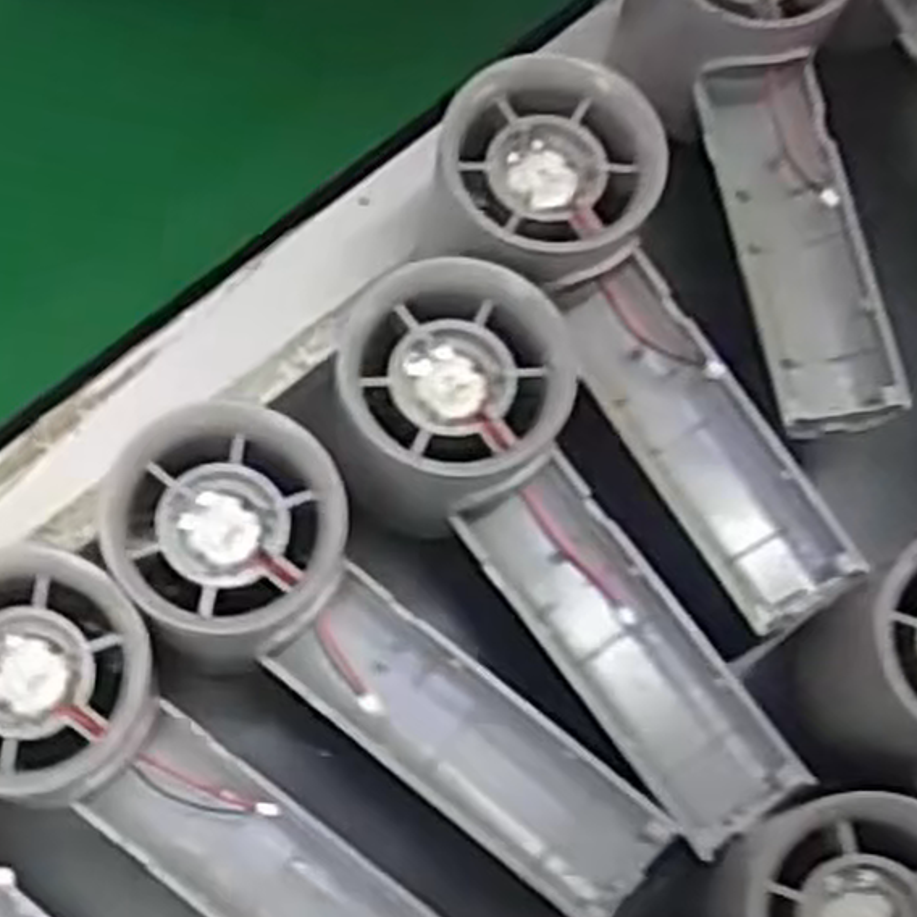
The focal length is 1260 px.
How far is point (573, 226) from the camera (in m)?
0.32
